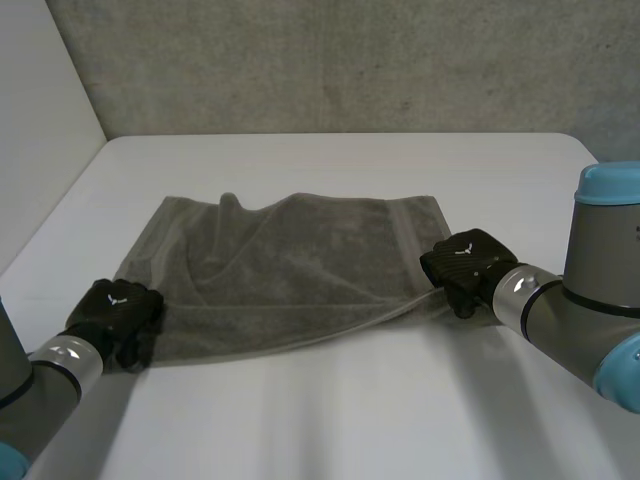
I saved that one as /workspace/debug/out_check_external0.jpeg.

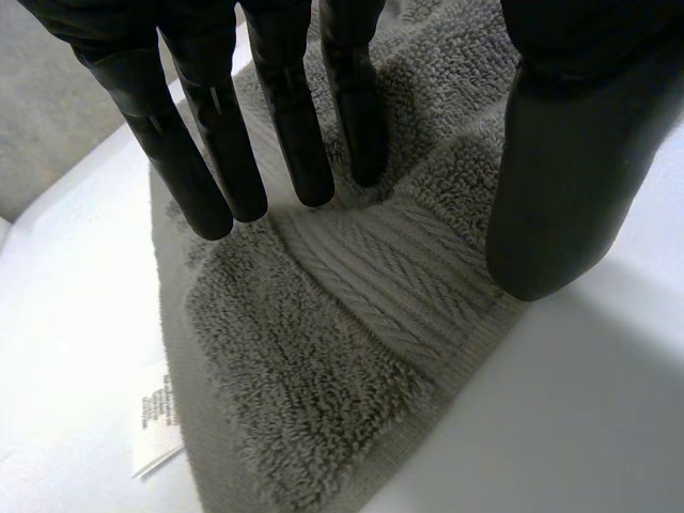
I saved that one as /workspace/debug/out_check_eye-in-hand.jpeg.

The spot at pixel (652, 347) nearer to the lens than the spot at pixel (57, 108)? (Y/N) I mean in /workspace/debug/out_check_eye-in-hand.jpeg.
Y.
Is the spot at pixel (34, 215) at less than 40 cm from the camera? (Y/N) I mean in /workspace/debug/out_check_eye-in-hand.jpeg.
N.
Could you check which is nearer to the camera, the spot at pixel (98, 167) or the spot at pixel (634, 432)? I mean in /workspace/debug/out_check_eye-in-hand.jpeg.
The spot at pixel (634, 432).
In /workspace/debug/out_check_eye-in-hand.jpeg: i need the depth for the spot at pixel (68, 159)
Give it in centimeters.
~61.7 cm.
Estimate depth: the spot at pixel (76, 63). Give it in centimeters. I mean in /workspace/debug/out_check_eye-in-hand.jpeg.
~57.2 cm.
